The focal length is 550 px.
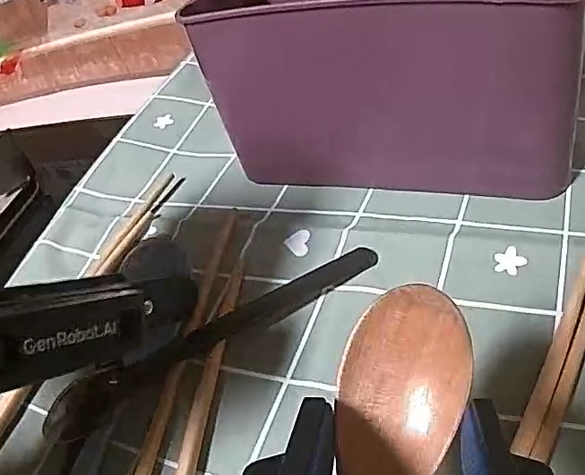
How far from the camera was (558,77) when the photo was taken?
19.7 centimetres

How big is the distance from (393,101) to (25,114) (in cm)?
46.7

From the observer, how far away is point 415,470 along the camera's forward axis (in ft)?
0.36

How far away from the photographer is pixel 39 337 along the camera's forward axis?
5.23 inches

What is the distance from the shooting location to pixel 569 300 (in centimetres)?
19.4

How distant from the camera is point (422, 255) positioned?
0.24 meters

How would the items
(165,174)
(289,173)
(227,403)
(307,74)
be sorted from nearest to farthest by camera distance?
(227,403)
(307,74)
(289,173)
(165,174)

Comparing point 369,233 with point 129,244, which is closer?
point 369,233

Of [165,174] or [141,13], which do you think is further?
[141,13]

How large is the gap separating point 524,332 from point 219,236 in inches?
6.30

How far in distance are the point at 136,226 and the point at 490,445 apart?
25.1cm

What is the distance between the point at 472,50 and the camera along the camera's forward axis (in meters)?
0.20

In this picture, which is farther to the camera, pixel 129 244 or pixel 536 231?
pixel 129 244

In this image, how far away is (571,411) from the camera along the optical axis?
16.6cm

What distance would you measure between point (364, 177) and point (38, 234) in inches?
8.69

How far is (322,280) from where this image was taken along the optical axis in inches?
9.57

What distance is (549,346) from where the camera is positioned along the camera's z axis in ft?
0.61

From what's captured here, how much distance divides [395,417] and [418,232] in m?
0.14

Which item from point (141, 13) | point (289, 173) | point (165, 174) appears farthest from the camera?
point (141, 13)

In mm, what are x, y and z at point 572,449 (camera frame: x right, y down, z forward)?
(91, 71, 156)

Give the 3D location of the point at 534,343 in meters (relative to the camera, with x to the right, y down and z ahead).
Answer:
(0.090, 0.040, 0.190)

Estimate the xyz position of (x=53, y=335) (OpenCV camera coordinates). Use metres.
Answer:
(-0.065, 0.025, 0.136)

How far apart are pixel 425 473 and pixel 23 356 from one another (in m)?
0.10
